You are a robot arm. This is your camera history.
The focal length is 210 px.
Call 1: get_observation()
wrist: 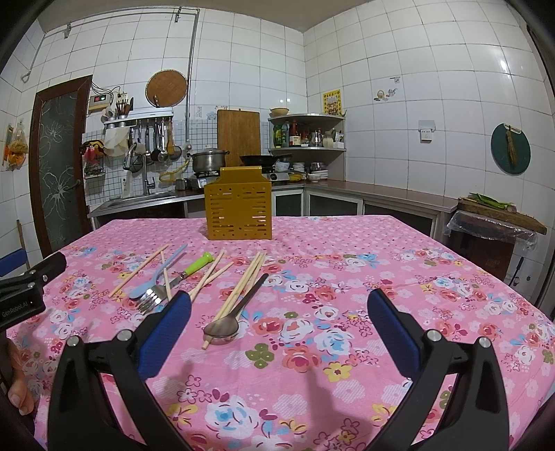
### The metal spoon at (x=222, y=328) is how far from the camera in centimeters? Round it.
19

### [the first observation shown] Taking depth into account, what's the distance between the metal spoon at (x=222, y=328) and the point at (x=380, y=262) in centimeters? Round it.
29

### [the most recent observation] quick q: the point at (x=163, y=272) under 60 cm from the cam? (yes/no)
Yes

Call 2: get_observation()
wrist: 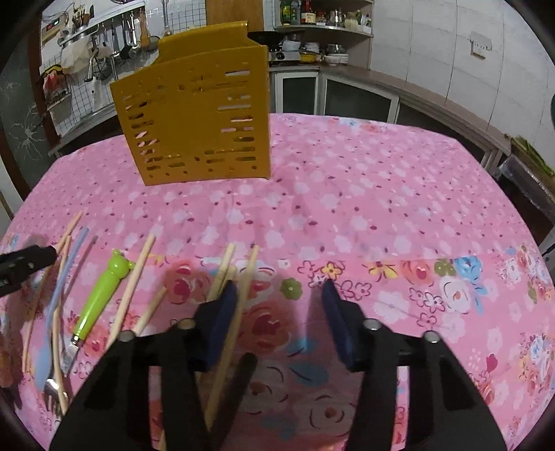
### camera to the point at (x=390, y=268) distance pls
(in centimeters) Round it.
14

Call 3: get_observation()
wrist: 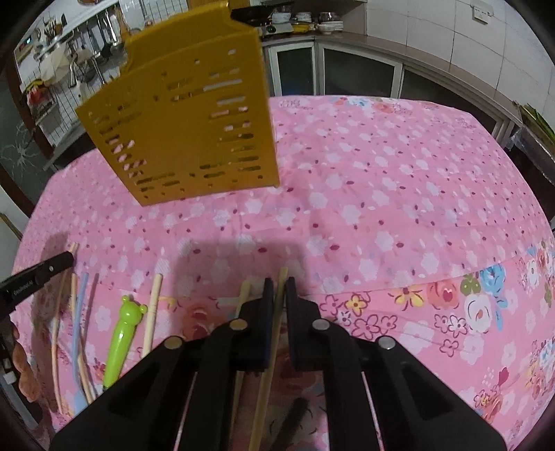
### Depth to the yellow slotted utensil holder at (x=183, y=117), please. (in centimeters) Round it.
12

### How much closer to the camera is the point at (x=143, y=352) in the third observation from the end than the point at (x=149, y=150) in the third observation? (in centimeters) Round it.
8

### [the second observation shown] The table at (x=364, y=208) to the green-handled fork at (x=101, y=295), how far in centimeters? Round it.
23

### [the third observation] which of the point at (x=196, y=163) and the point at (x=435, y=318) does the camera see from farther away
point at (x=196, y=163)

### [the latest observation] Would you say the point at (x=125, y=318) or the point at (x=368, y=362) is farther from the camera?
point at (x=125, y=318)

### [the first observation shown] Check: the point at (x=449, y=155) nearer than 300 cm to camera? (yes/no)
Yes

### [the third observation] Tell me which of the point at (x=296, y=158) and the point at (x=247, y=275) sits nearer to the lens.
point at (x=247, y=275)

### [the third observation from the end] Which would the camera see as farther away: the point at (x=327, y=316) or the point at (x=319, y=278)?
point at (x=319, y=278)

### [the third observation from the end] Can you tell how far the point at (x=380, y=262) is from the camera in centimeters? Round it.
35

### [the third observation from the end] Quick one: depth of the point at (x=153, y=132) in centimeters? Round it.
136

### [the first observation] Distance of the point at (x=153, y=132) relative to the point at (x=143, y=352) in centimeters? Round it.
179

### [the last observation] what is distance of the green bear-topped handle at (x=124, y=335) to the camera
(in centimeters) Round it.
11

